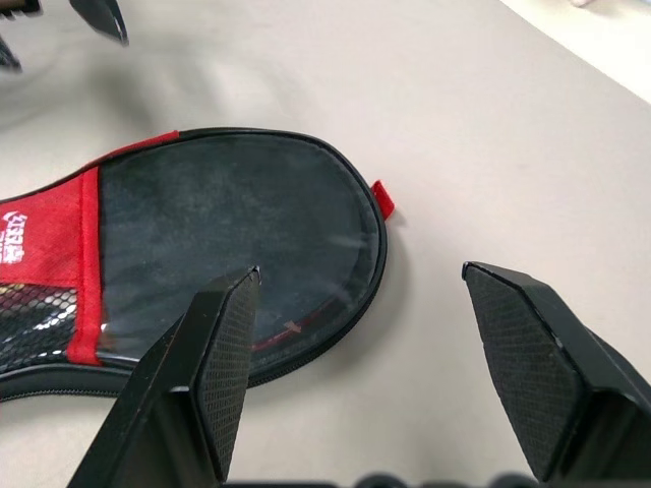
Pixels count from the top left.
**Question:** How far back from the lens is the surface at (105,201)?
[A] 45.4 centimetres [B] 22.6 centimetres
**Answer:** B

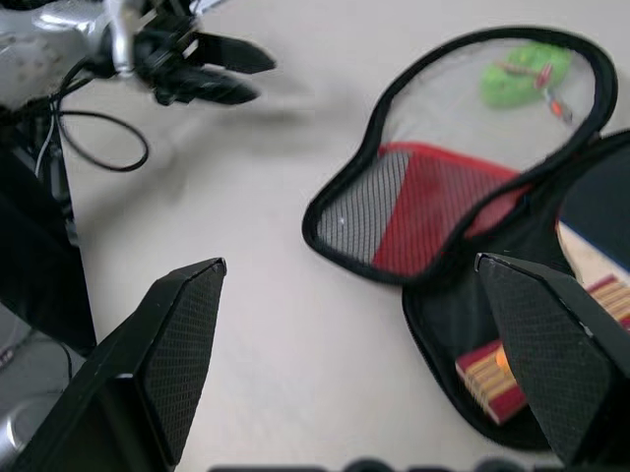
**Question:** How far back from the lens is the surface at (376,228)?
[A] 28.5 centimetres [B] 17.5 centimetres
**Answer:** A

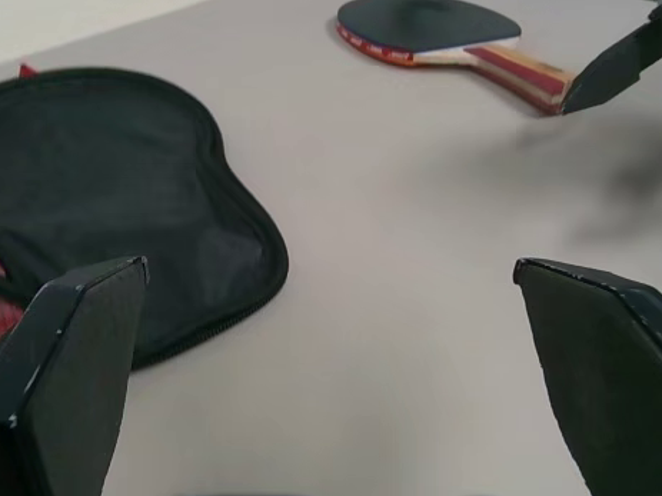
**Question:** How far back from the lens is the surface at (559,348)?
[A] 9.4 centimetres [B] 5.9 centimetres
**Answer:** A

